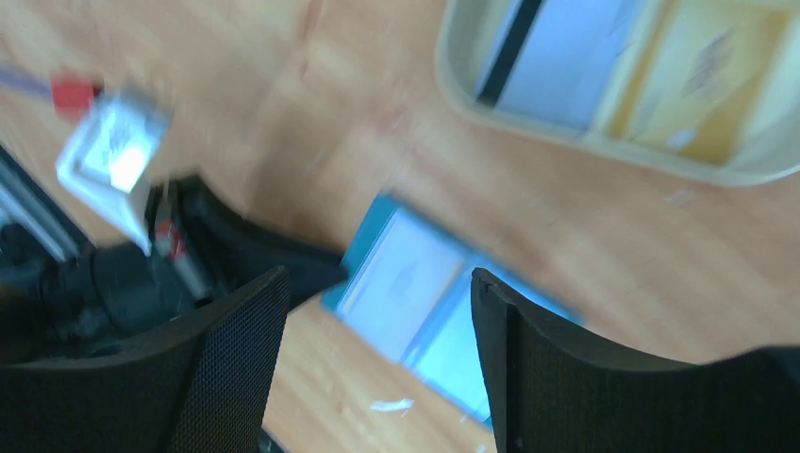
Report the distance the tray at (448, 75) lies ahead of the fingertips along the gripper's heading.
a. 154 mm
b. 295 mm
a

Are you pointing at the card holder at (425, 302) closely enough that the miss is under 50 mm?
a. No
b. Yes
a

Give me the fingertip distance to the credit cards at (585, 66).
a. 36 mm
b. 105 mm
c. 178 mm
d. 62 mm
c

